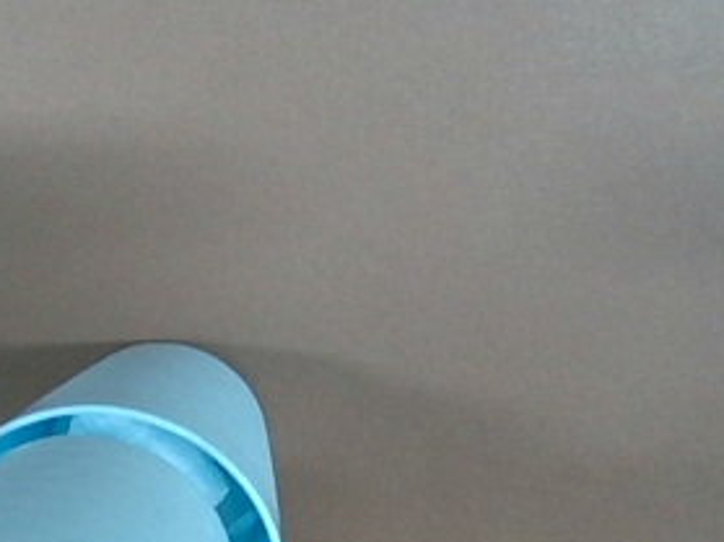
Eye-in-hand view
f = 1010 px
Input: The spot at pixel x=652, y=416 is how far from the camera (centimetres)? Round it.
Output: Close to 29 centimetres.
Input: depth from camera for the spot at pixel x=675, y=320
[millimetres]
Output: Maybe 280 millimetres.
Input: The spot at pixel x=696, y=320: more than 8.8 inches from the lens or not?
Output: yes
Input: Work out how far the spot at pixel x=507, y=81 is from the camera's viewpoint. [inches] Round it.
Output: Close to 10 inches.
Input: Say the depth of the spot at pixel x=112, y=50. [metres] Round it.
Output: About 0.26 metres.
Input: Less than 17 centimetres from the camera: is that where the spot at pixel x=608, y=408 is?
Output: no
